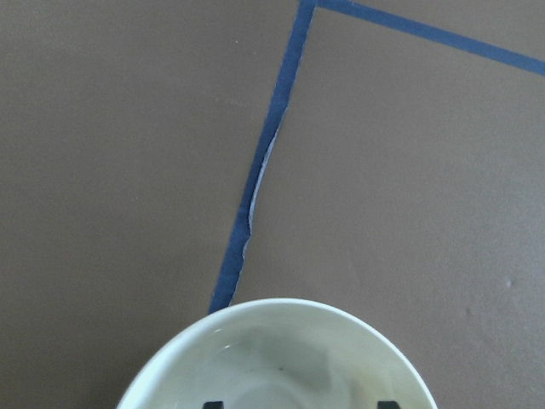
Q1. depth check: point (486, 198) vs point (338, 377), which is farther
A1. point (486, 198)

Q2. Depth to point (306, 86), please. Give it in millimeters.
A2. about 224 millimeters

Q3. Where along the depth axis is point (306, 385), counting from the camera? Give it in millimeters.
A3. about 188 millimeters

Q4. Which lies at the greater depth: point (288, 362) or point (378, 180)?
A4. point (378, 180)

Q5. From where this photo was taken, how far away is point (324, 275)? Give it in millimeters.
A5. about 200 millimeters

